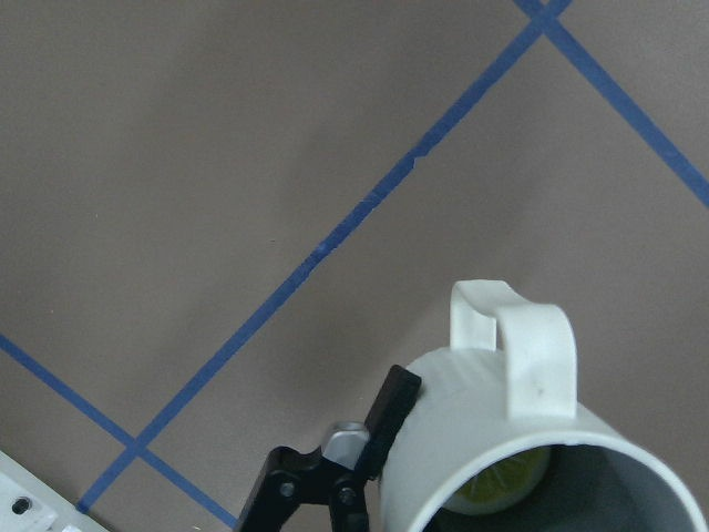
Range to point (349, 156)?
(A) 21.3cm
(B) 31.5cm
(B) 31.5cm
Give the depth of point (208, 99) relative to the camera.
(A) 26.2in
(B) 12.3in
(B) 12.3in
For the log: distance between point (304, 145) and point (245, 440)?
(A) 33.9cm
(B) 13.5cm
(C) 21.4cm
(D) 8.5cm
(C) 21.4cm
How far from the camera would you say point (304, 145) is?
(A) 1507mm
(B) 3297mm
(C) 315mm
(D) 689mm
(C) 315mm
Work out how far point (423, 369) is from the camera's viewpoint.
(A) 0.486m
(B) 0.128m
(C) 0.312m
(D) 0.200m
(D) 0.200m
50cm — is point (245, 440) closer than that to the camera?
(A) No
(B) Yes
(B) Yes
